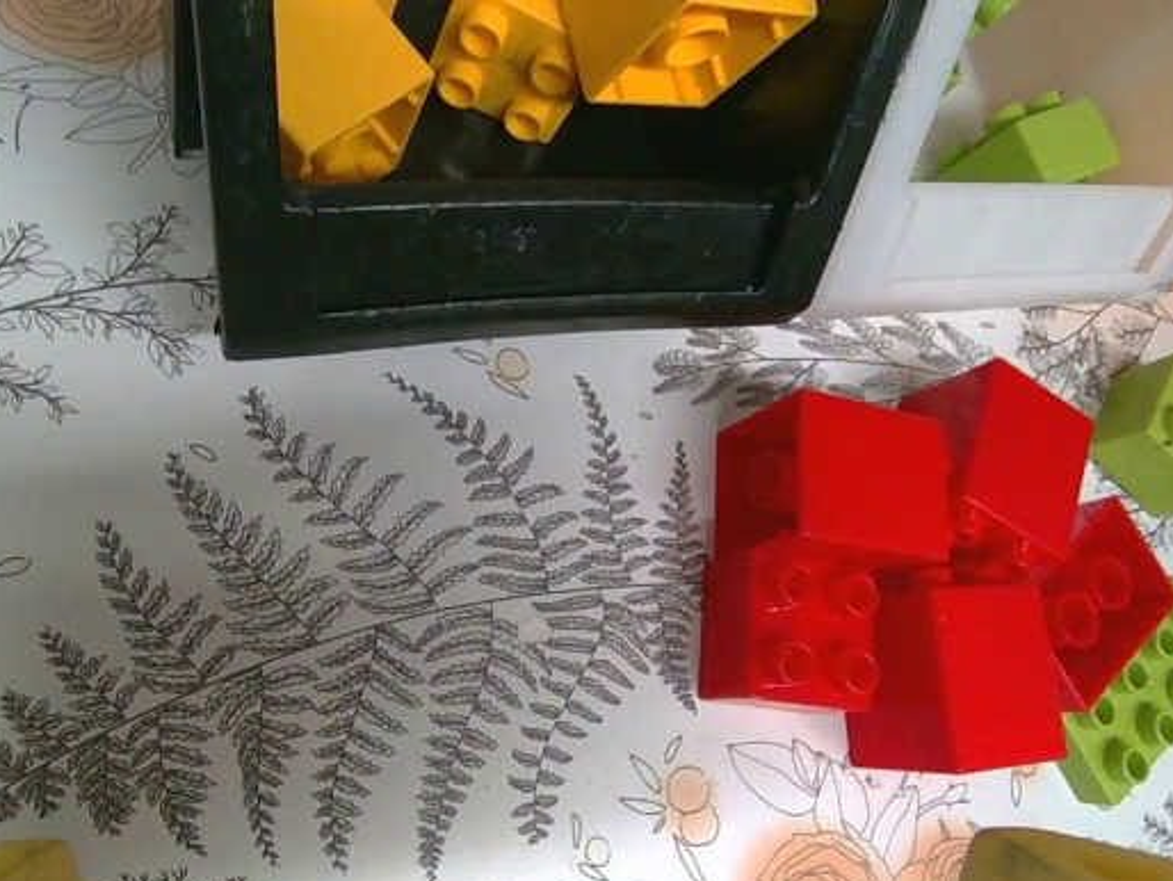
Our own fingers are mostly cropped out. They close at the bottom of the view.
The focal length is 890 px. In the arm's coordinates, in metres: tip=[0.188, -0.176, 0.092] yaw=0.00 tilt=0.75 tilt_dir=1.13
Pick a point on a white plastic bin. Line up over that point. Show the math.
White plastic bin: at (923, 245)
Where the gripper would land: (365, 817)
Error right in the picture ≈ 0.109 m
Error up in the picture ≈ 0.117 m
Picture right, in the arm's axes = (cos(yaw), sin(yaw)) = (cos(0.00), sin(0.00)) = (1.000, 0.000)
Picture up, in the arm's axes = (-sin(yaw), cos(yaw)) = (0.000, 1.000)
Move = error right × picture right + error up × picture up = 0.109 × (1.000, 0.000) + 0.117 × (0.000, 1.000) = (0.109, 0.117) m
Target = tip + move = (0.188, -0.176) + (0.109, 0.117) = (0.297, -0.059) m
Distance to move = √(0.109² + 0.117²) = 0.160 m
Lined up before moving (within 0.02 m)? 0.160 ≥ 0.02, so no
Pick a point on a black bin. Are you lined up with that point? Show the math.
Black bin: at (649, 217)
Where the gripper would land: (365, 817)
Error right in the picture ≈ 0.041 m
Error up in the picture ≈ 0.108 m
Picture right, in the arm's axes = (cos(yaw), sin(yaw)) = (cos(0.00), sin(0.00)) = (1.000, 0.000)
Picture up, in the arm's axes = (-sin(yaw), cos(yaw)) = (0.000, 1.000)
Move = error right × picture right + error up × picture up = 0.041 × (1.000, 0.000) + 0.108 × (0.000, 1.000) = (0.041, 0.108) m
Target = tip + move = (0.188, -0.176) + (0.041, 0.108) = (0.229, -0.068) m
Distance to move = √(0.041² + 0.108²) = 0.116 m
Lined up (within 0.02 m)? 0.116 ≥ 0.02, so no
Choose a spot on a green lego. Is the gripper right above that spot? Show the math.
Green lego: at (1162, 432)
Where the gripper would land: (365, 817)
Error right in the picture ≈ 0.209 m
Error up in the picture ≈ 0.092 m
Picture right, in the arm's axes = (cos(yaw), sin(yaw)) = (cos(0.00), sin(0.00)) = (1.000, 0.000)
Picture up, in the arm's axes = (-sin(yaw), cos(yaw)) = (0.000, 1.000)
Move = error right × picture right + error up × picture up = 0.209 × (1.000, 0.000) + 0.092 × (0.000, 1.000) = (0.209, 0.092) m
Target = tip + move = (0.188, -0.176) + (0.209, 0.092) = (0.397, -0.084) m
Distance to move = √(0.209² + 0.092²) = 0.228 m
Lined up (within 0.02 m)? 0.228 ≥ 0.02, so no
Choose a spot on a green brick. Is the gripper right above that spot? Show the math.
Green brick: at (1050, 138)
Where the gripper would land: (365, 817)
Error right in the picture ≈ 0.160 m
Error up in the picture ≈ 0.159 m
Picture right, in the arm's axes = (cos(yaw), sin(yaw)) = (cos(0.00), sin(0.00)) = (1.000, 0.000)
Picture up, in the arm's axes = (-sin(yaw), cos(yaw)) = (0.000, 1.000)
Move = error right × picture right + error up × picture up = 0.160 × (1.000, 0.000) + 0.159 × (0.000, 1.000) = (0.160, 0.159) m
Target = tip + move = (0.188, -0.176) + (0.160, 0.159) = (0.348, -0.017) m
Distance to move = √(0.160² + 0.159²) = 0.226 m
Lined up (within 0.02 m)? 0.226 ≥ 0.02, so no
